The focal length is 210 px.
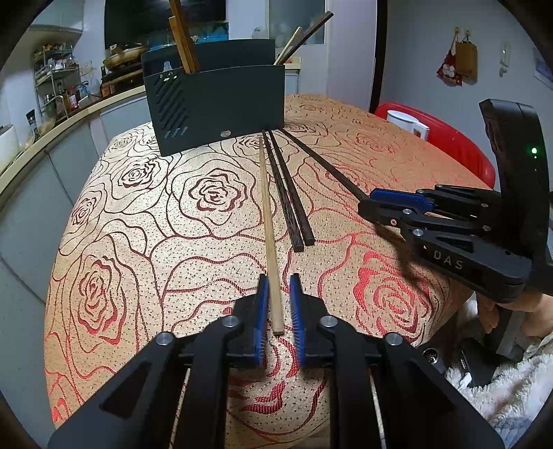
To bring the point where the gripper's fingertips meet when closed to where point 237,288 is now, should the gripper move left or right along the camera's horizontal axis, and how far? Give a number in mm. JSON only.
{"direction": "left", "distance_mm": 24}

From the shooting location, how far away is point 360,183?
0.21 metres

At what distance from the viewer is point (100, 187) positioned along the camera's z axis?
0.744 ft

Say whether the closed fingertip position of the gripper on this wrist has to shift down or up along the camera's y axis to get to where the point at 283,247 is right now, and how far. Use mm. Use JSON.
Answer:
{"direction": "up", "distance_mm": 21}

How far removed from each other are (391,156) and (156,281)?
329mm

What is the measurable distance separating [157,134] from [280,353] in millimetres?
302

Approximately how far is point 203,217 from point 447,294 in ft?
0.69

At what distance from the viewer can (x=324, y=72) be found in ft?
2.62

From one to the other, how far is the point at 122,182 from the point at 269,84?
25.5 centimetres

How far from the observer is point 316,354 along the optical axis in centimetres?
6.3

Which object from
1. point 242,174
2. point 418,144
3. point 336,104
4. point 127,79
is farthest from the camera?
point 127,79

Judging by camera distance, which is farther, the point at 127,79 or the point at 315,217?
the point at 127,79

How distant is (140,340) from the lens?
3.89 inches

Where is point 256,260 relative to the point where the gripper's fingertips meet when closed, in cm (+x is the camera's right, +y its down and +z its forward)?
(-1.3, -1.4, 1.5)

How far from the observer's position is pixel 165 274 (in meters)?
0.14

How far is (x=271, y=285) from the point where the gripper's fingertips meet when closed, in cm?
0.3

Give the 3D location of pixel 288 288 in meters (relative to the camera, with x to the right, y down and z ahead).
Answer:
(0.008, 0.037, 0.130)

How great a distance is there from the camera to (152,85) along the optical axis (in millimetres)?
196

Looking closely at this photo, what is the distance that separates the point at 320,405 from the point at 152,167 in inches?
12.29

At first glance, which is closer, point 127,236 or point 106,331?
point 106,331

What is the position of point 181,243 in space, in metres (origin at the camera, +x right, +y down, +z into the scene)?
(-0.074, 0.011, 0.156)

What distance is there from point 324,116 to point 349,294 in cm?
40.6

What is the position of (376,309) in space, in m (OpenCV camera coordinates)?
(0.063, 0.050, 0.115)

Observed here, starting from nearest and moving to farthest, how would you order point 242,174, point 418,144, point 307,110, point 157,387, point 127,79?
point 157,387, point 242,174, point 418,144, point 307,110, point 127,79

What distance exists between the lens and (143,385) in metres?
0.04

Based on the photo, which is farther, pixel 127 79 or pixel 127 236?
pixel 127 79

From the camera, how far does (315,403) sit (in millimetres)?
79
